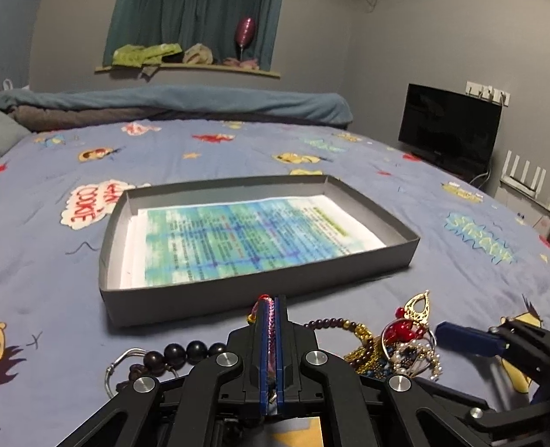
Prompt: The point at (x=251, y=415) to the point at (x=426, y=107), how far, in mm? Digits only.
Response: 1882

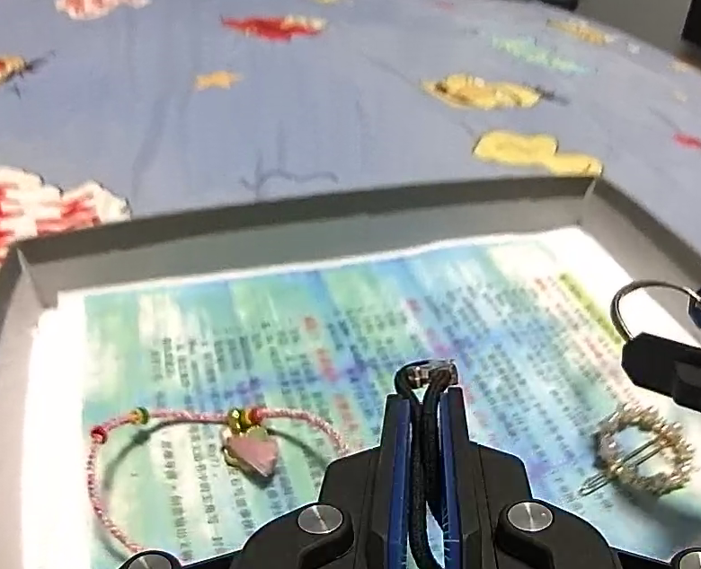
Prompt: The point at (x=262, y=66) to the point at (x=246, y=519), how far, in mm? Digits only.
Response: 431

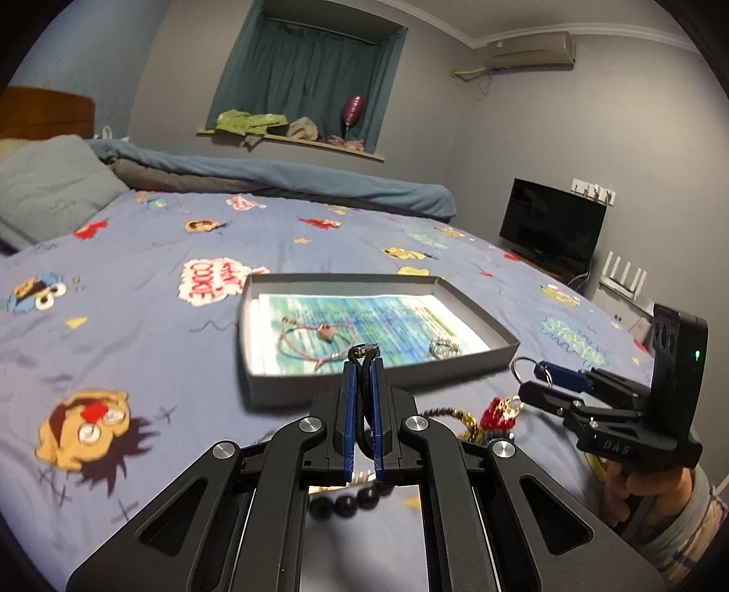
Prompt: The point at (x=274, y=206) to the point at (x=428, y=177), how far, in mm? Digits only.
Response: 2061

